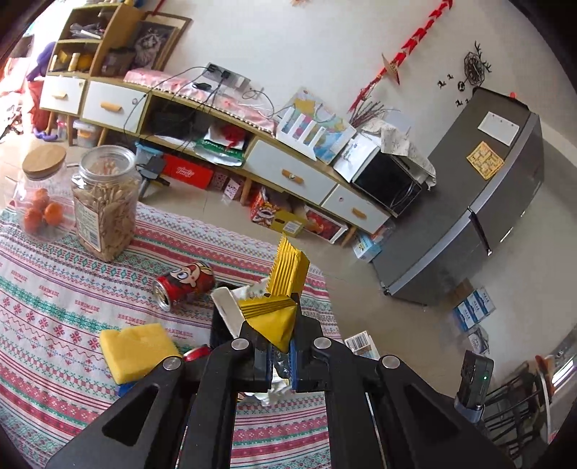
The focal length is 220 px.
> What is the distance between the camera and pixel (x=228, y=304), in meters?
Around 0.252 m.
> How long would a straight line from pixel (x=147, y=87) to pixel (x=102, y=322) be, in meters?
Somewhere around 0.957 m.
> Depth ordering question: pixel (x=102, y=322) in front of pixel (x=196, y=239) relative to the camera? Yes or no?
Yes.
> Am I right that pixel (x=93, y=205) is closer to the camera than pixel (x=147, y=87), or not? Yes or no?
Yes.
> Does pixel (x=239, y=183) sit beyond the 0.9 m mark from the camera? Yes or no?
Yes.
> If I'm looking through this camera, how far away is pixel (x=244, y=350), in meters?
The depth is 0.073 m.
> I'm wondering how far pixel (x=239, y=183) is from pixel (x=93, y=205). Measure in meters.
Approximately 0.964 m.
